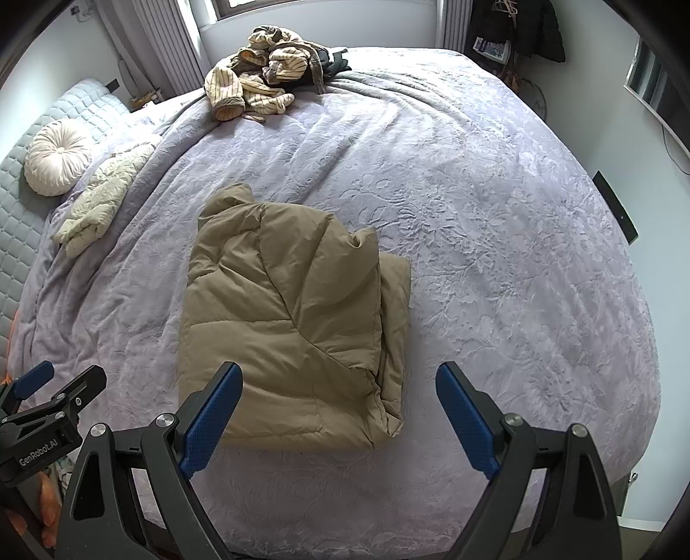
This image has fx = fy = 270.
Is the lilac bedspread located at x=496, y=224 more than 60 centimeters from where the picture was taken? Nope
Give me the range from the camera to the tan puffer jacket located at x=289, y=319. About 27.6 centimeters
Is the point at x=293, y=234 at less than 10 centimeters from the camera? Nope
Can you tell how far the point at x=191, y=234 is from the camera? About 50.6 centimeters
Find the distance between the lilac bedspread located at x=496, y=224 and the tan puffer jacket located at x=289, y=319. About 39.0 centimeters
